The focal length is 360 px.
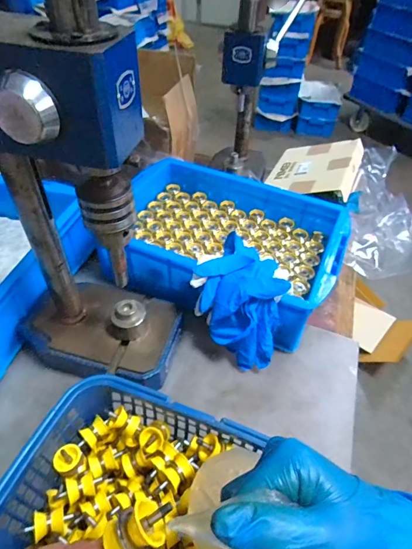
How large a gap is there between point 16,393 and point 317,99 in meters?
2.170

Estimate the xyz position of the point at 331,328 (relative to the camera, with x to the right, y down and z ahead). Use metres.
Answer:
(0.194, 0.083, 0.555)

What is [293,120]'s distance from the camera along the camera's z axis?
213.0 cm

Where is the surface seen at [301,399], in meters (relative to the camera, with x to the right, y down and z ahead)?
(0.126, 0.164, 0.472)

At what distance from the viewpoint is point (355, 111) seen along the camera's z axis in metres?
2.170

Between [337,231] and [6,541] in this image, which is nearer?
[6,541]

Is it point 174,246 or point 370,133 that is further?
point 370,133

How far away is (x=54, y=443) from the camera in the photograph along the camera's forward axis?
0.342 meters

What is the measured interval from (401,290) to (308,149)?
74.7cm

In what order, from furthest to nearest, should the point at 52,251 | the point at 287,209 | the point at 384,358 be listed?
the point at 384,358 → the point at 287,209 → the point at 52,251

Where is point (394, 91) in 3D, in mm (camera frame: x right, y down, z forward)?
(992, -961, 1890)

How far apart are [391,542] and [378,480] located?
2.820 ft

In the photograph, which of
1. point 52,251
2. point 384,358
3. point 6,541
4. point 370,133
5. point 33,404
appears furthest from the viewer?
point 370,133

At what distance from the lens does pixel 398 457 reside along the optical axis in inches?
36.98

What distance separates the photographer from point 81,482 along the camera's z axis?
0.328 meters

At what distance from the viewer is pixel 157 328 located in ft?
1.555

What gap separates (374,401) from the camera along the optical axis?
3.423 ft

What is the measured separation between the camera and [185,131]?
2.418ft

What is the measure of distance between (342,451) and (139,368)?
26.0 centimetres

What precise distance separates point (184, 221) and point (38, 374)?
1.053 ft

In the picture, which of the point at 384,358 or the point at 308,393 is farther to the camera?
the point at 384,358

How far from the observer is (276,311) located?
1.488ft

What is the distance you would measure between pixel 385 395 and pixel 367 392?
6.0 cm
